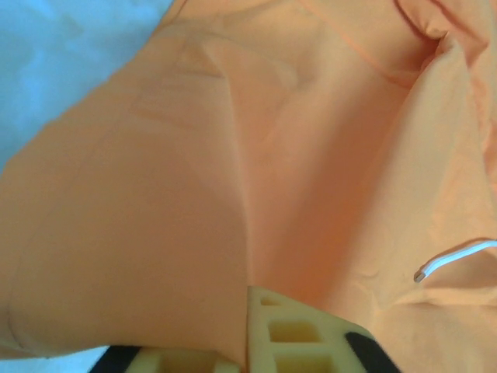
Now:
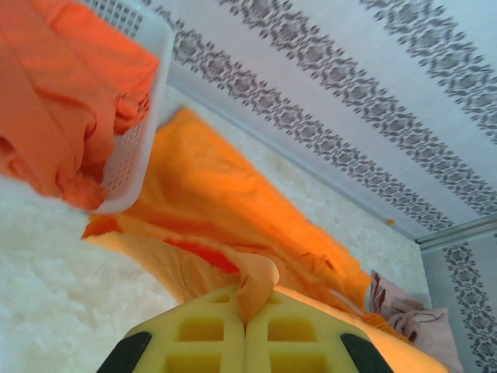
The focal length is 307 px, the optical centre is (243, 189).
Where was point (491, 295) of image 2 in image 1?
out of view
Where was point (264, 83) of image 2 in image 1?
out of view
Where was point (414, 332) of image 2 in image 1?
out of view
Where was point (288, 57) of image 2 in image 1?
out of view
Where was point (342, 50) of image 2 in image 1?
out of view
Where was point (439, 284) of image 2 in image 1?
out of view
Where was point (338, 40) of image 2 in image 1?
out of view
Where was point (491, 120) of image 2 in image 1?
out of view
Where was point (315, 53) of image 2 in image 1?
out of view
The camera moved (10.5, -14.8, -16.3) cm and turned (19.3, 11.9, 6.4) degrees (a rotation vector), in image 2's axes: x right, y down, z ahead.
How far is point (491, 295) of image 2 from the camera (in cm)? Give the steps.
In image 1: out of view, so can't triangulate
Estimated depth ≈ 76.1 cm
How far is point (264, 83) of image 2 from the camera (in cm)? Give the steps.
In image 1: out of view, so can't triangulate
Estimated depth ≈ 58.0 cm
